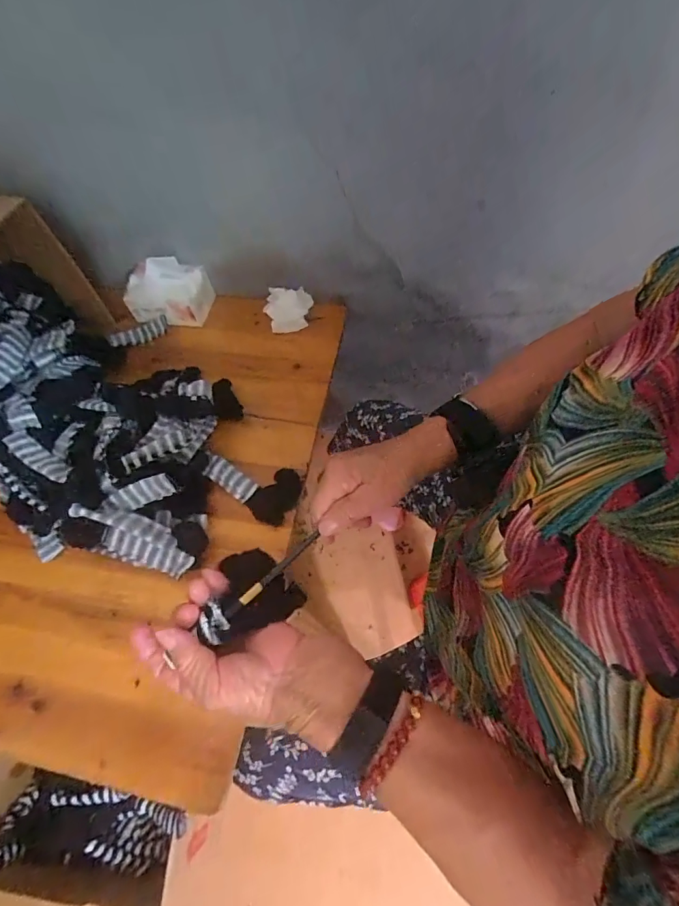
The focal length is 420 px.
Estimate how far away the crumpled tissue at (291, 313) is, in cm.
76.4
